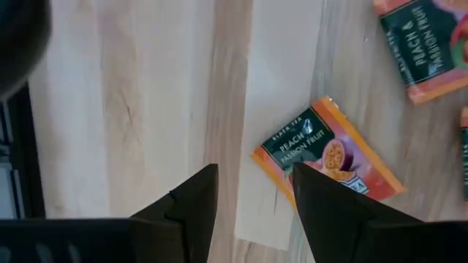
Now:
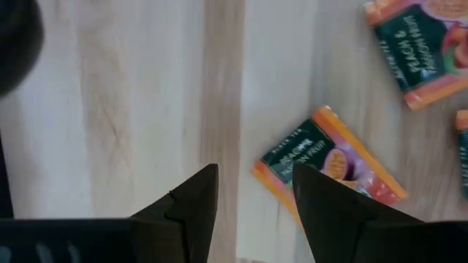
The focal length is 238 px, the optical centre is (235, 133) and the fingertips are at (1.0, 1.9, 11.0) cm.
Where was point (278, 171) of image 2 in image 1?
[277, 158]
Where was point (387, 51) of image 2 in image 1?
[392, 43]
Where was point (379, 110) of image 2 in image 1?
[381, 103]
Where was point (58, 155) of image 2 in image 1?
[79, 134]
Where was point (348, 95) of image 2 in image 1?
[350, 87]
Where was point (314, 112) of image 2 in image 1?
[315, 101]
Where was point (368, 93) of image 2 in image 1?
[371, 86]
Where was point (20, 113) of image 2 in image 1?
[49, 92]
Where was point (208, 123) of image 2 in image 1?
[213, 111]
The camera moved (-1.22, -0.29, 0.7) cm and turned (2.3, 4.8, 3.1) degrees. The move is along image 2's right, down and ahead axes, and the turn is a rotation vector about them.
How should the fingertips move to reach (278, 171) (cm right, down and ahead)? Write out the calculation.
Same point in image 1: (277, 158)
Lens distortion: small
Without the rotation = (277, 158) rotated by (-2.3, -4.8, -3.1) degrees = (258, 166)
Disparity in x = 258 − 278 = -20 px
Pixels from centre = 258 − 235 = 23 px
Depth = (focal length × move right − pixels from centre × move ahead) ÷ disparity = (238 × (-1.22) − 23 × 0.7) ÷ (-20) = (-290.36 − 16.1) ÷ (-20) = -306.46 ÷ (-20) = 15.3 cm
Right of the camera = (x − centre x) × depth ÷ focal length = (278 − 235) × 15.3 ÷ 238 = 2.8 cm
Down from the camera = (y − centre y) × depth ÷ focal length = (171 − 133) × 15.3 ÷ 238 = 2.4 cm
Offset = (right, down, depth) − fingertips = (2.8, 2.4, 15.3) − (1.0, 1.9, 11.0) = (1.8, 0.5, 4.3) cm
Between the fingers? no
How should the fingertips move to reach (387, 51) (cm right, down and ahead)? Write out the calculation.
Same point in image 1: (392, 43)
Lens distortion: small
Without the rotation = (392, 43) rotated by (-2.3, -4.8, -3.1) degrees = (358, 50)
Disparity in x = 358 − 387 = -29 px
Pixels from centre = 358 − 235 = 123 px
Depth = (focal length × move right − pixels from centre × move ahead) ÷ disparity = (238 × (-1.22) − 123 × 0.7) ÷ (-29) = (-290.36 − 86.1) ÷ (-29) = -376.46 ÷ (-29) = 13.0 cm
Right of the camera ≈ 8.5 cm
Down from the camera ≈ -4.6 cm
Offset = (right, down, depth) − fingertips = (8.5, -4.6, 13.0) − (1.0, 1.9, 11.0) = (7.5, -6.5, 2.0) cm
Between the fingers? no
